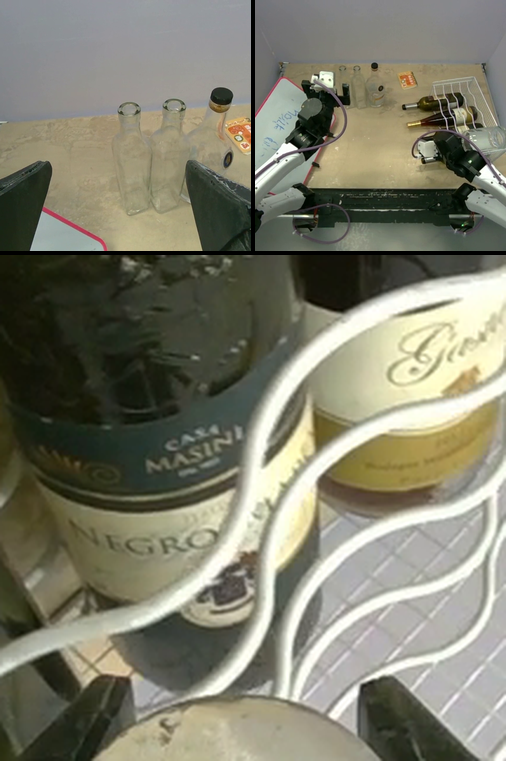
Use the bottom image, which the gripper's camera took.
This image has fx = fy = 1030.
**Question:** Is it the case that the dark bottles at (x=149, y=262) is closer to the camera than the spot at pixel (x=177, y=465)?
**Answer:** yes

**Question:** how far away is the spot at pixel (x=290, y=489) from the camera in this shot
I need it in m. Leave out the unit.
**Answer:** 0.245

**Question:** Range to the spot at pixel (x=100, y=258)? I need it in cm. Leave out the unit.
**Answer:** 18.3

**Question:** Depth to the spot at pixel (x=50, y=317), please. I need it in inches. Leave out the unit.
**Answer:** 7.5

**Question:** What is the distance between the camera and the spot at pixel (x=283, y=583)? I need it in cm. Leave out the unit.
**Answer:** 28.0

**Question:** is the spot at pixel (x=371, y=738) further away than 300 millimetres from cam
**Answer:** no

